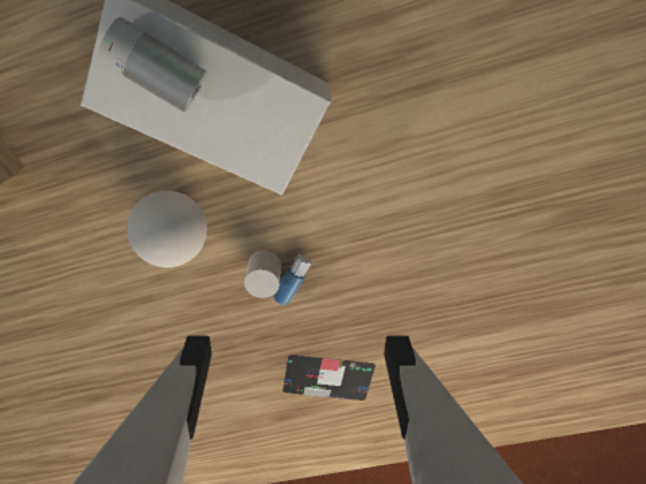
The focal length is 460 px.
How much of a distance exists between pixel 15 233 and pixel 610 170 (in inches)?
18.40

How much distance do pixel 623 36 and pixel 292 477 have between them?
20.96 inches

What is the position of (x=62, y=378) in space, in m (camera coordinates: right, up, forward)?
(-0.265, -0.139, 0.454)

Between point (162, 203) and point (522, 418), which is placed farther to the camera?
point (522, 418)

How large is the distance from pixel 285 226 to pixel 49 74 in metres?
0.20

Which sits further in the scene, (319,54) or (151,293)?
(151,293)

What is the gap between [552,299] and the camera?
0.41 m

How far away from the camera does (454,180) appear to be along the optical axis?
351mm

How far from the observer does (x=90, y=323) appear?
1.367 feet

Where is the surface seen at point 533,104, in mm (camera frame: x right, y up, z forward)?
(144, 95, 323)

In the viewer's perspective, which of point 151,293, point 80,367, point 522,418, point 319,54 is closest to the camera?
point 319,54

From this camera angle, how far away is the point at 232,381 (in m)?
0.46

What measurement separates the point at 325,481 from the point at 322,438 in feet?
5.04

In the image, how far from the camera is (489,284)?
0.40 m

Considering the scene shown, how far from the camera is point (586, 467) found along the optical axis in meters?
1.82

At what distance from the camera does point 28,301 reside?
1.319 feet

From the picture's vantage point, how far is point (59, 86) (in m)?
0.31
